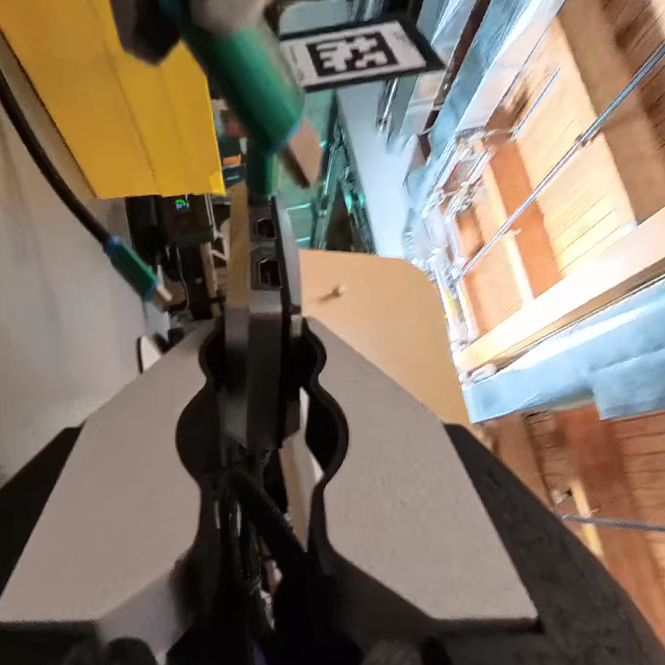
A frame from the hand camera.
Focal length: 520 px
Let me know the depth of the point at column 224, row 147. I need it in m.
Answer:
Approximately 1.4 meters
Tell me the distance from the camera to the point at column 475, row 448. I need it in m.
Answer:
Approximately 0.1 meters
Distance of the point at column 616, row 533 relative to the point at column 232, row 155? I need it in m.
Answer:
Approximately 4.1 meters
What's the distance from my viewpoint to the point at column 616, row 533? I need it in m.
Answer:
Approximately 4.1 meters
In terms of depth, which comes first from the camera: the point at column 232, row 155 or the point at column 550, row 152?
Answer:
The point at column 232, row 155
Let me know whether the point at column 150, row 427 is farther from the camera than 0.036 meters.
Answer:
Yep
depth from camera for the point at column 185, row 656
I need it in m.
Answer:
Approximately 0.1 meters
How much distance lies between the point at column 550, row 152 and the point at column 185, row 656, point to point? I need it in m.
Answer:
Approximately 5.0 meters
